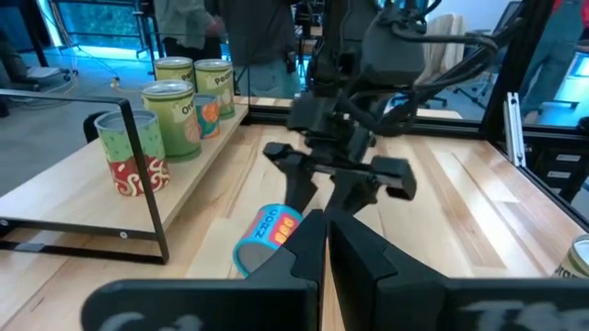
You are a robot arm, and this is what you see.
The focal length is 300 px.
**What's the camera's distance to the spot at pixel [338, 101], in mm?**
Depth: 296 millimeters.

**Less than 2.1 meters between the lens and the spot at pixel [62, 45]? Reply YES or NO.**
NO

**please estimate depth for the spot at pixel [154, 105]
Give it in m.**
0.370 meters, roughly.

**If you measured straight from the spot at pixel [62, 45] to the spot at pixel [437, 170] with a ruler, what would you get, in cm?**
Approximately 450.5 centimeters.

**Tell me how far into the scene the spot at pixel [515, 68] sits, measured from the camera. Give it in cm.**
About 56.9 centimeters from the camera.

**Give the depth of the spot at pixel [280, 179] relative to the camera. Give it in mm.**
About 478 millimeters from the camera.

